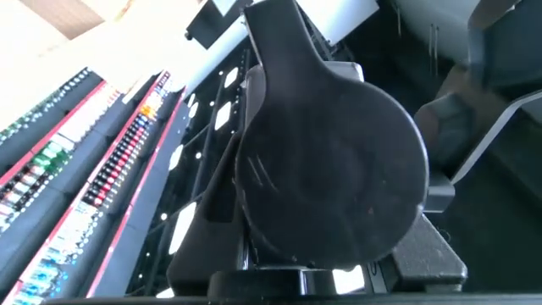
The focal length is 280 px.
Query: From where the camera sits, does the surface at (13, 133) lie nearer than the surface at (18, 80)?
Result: no
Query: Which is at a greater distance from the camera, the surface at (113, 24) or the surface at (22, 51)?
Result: surface at (113, 24)
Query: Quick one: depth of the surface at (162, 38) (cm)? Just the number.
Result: 113
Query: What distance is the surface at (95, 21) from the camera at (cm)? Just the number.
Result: 89
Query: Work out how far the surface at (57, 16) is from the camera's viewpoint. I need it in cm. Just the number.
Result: 87
